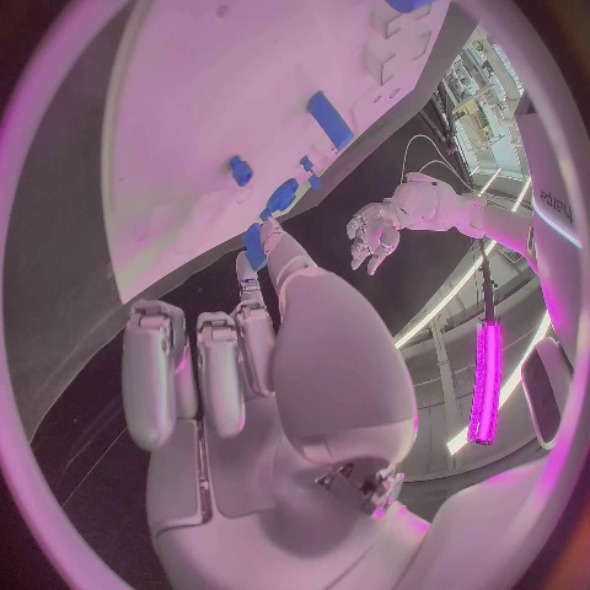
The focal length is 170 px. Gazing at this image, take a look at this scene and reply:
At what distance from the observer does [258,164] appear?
0.13 meters

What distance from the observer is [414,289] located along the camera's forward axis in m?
1.09

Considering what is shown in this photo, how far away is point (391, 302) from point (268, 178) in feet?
4.22

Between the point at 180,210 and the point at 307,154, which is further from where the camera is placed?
the point at 307,154

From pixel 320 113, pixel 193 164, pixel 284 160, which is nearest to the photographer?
pixel 193 164

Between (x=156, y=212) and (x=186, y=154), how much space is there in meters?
0.05

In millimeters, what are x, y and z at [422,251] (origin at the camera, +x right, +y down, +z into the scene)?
(995, -259, 997)

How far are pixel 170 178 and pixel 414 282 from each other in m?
1.45

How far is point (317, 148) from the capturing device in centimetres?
19.1

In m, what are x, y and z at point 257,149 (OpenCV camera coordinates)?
(-0.024, -0.086, 0.103)

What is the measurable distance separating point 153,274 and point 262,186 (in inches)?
6.01

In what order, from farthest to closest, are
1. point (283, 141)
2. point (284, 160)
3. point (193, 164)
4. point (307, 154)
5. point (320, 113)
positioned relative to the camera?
point (307, 154) → point (284, 160) → point (283, 141) → point (320, 113) → point (193, 164)

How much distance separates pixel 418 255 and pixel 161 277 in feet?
4.68

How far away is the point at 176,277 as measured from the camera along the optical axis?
20.3 cm

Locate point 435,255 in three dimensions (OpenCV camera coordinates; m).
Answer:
(1.138, -0.246, 0.983)

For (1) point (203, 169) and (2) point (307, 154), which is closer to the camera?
(1) point (203, 169)

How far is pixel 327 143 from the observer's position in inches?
7.56

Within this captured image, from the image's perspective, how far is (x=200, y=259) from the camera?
234 mm

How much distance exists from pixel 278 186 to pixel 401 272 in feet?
3.97

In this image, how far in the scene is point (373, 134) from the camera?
1.049 ft

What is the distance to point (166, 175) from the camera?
61mm

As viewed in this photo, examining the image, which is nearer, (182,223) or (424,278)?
(182,223)

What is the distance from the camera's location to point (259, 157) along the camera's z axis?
117mm
